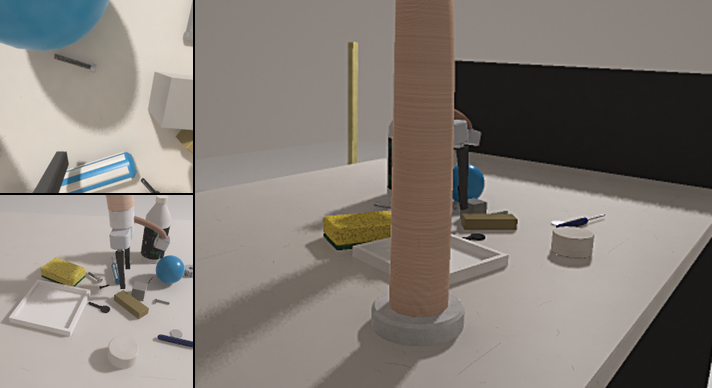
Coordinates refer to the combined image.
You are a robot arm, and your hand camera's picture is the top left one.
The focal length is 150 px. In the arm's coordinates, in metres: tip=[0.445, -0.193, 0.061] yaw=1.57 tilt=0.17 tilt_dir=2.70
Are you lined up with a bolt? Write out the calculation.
Bolt: at (150, 188)
Where the gripper would land: (127, 139)
Error right in the picture ≈ 0.021 m
Error up in the picture ≈ -0.046 m
Picture right, in the arm's axes = (cos(yaw), sin(yaw)) = (cos(1.57), sin(1.57)) = (0.001, 1.000)
Picture up, in the arm's axes = (-sin(yaw), cos(yaw)) = (-1.000, 0.001)
Move = error right · picture right + error up · picture up = 0.021 · (0.001, 1.000) + (-0.046) · (-1.000, 0.001) = (0.046, 0.021) m
New position = tip + move = (0.445, -0.193) + (0.046, 0.021) = (0.491, -0.172) m
Length of the move = √(0.046² + 0.021²) = 0.051 m
Lined up (within 0.02 m)? 0.051 ≥ 0.02, so no
